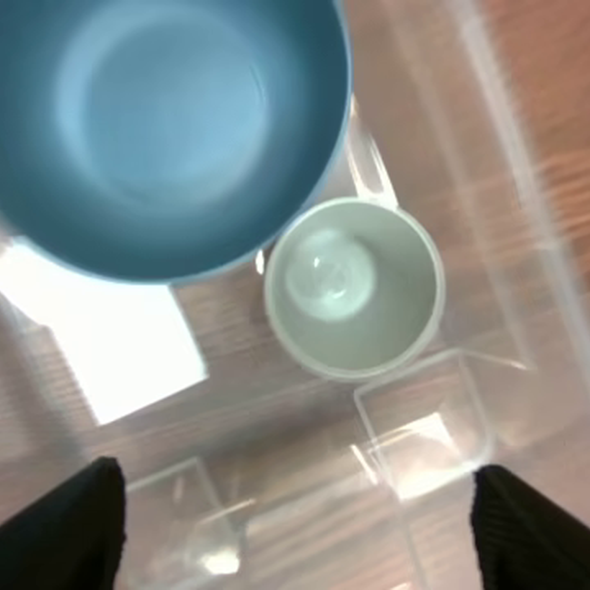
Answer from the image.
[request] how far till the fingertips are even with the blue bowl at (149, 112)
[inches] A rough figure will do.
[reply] 9 in along the approach axis.
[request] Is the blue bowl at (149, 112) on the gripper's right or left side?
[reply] From what I can see, left.
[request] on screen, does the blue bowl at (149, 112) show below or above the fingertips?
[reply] In the picture, the blue bowl at (149, 112) is above the fingertips.
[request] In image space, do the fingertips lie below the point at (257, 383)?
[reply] Yes.
